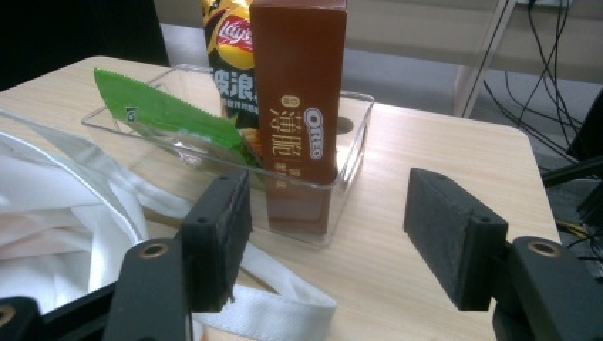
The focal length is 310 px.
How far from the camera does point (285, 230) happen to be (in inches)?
11.00

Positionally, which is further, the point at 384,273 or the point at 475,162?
the point at 475,162

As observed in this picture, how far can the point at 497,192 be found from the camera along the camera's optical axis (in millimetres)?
331

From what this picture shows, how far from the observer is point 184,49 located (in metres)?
2.385

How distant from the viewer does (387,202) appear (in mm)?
321

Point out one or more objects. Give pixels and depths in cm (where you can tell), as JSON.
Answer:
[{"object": "white bag strap", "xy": [273, 306]}, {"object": "brown Oreo box", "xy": [299, 107], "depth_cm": 19.7}]

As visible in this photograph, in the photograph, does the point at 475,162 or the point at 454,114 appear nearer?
the point at 475,162

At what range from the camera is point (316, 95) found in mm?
190

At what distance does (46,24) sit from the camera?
1.153 m

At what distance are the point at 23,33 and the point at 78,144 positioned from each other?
1.243m

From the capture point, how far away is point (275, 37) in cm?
17.2

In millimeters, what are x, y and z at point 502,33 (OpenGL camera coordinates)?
(827, 568, -1260)

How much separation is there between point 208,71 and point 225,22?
152mm

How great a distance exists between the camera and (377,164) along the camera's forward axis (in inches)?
14.47

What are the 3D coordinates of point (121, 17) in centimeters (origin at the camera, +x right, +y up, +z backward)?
(-75.3, 64.5, -128.5)

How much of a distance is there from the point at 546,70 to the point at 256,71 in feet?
4.996

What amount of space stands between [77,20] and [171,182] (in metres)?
1.359

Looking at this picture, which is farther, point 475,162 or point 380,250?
point 475,162
